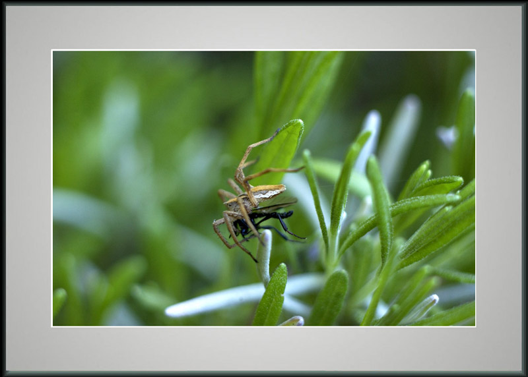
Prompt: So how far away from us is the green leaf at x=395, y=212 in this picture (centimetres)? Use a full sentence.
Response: Seen from the camera, the green leaf at x=395, y=212 lies at a depth of 12.6 centimetres.

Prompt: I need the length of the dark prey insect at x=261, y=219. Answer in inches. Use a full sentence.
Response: The object referred to as the dark prey insect at x=261, y=219 is roughly 0.5 inches long.

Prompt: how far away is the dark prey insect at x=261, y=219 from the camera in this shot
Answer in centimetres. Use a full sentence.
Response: From where the picture was taken, the dark prey insect at x=261, y=219 is about 14.3 centimetres away.

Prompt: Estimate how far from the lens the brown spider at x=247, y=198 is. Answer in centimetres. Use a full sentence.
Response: In camera coordinates, the brown spider at x=247, y=198 has a depth of 14.2 centimetres.

